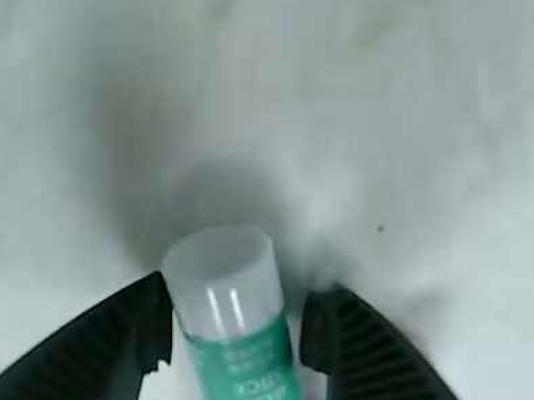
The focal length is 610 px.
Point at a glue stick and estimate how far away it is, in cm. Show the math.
Pixel: (219, 272)
Edge pixels: (200, 389), (292, 360)
Size in the image = sqrt((292 - 200)^2 + (389 - 360)^2) = 96 px
Real size: about 2.1 cm
Distance from the camera = focal length * real size / size in the image = 610 * 2.1 / 96 = 13.3 cm
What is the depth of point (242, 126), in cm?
12.6
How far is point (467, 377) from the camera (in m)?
0.150
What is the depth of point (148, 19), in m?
0.117
